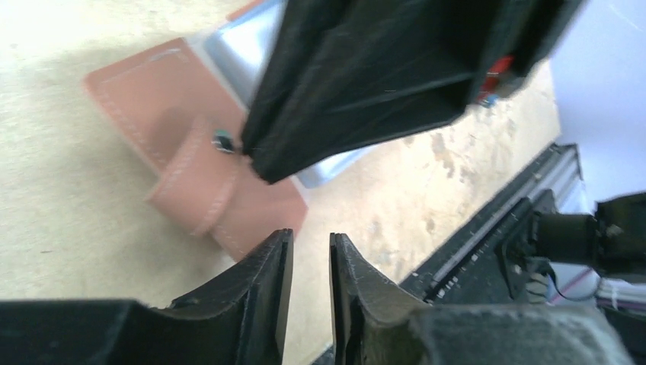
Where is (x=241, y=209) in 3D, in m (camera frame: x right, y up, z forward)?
(-0.036, -0.010, 0.136)

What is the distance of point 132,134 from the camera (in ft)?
0.379

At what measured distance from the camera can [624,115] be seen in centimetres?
54.5

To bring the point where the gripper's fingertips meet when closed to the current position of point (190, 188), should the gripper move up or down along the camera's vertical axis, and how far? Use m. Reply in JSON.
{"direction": "up", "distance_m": 0.023}

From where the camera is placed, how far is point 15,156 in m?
0.119

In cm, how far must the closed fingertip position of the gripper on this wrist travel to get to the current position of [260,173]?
4.6

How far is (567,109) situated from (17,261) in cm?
74.7

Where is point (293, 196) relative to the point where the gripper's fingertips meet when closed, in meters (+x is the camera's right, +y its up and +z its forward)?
(-0.009, 0.019, 0.014)

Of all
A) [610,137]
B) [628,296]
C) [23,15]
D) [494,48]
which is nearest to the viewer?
[494,48]

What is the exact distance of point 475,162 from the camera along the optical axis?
35.6cm

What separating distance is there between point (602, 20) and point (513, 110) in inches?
10.47

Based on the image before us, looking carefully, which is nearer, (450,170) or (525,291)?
(450,170)

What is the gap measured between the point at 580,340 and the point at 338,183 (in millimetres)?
192

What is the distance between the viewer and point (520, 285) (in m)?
0.385

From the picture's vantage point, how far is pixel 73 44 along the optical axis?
0.432 ft

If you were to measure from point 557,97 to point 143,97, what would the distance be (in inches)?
27.03

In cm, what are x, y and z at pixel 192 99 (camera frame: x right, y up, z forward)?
(-5.6, 3.6, 13.5)

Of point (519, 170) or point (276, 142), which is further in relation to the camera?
point (519, 170)

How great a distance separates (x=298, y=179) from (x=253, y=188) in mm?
62

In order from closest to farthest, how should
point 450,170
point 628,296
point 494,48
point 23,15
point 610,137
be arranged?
point 494,48 < point 23,15 < point 450,170 < point 610,137 < point 628,296

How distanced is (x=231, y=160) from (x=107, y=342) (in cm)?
9.1

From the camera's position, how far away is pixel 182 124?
12.9 cm

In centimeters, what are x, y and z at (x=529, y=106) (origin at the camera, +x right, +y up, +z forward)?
(29.5, 11.7, 47.6)

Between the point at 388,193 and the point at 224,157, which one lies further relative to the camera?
the point at 388,193

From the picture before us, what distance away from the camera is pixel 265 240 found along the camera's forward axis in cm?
12.4

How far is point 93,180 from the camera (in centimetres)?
13.4

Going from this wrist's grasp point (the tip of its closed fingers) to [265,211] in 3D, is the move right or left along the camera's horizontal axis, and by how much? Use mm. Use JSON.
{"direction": "left", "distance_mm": 20}
